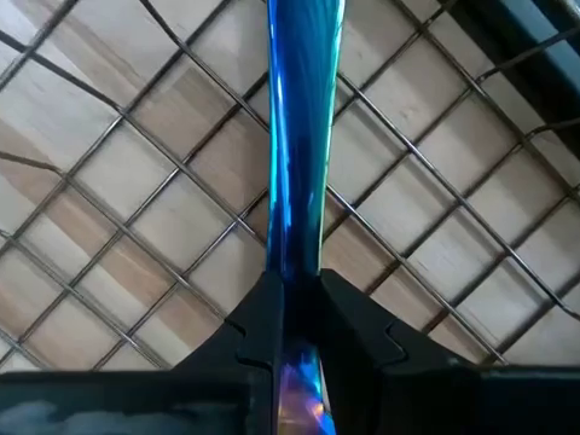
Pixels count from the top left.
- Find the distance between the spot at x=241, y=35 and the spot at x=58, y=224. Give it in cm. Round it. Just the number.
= 9
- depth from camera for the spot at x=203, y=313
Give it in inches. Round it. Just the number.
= 5
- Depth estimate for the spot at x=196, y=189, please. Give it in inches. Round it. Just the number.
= 5
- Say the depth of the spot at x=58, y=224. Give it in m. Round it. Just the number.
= 0.13
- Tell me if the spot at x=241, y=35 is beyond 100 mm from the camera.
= Yes
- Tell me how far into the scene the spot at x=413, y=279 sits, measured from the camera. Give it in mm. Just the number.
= 139
